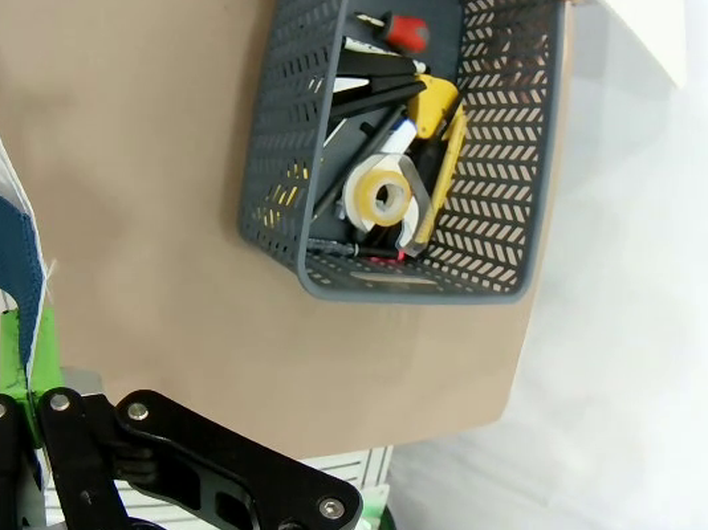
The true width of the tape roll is 4.6 centimetres.
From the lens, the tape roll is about 38.3 centimetres away.
